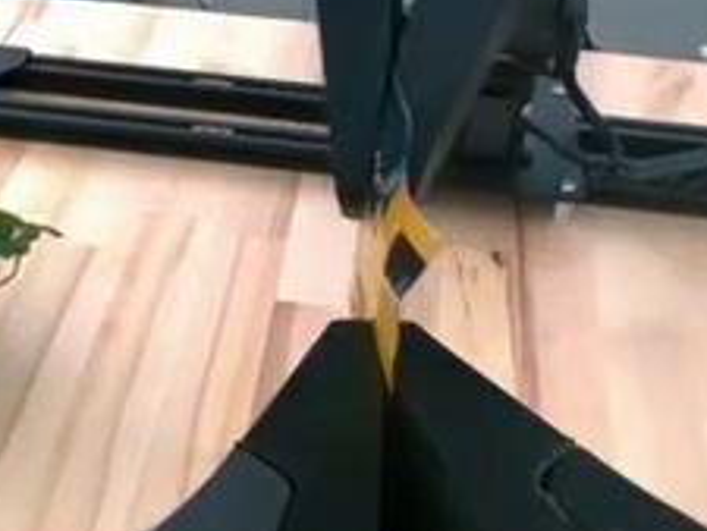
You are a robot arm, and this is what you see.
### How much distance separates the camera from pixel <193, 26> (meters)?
0.781

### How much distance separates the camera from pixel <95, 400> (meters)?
0.522

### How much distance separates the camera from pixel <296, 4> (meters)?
2.469

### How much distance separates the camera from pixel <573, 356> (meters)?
0.571

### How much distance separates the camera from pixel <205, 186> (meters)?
0.648

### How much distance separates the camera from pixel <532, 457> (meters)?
0.076

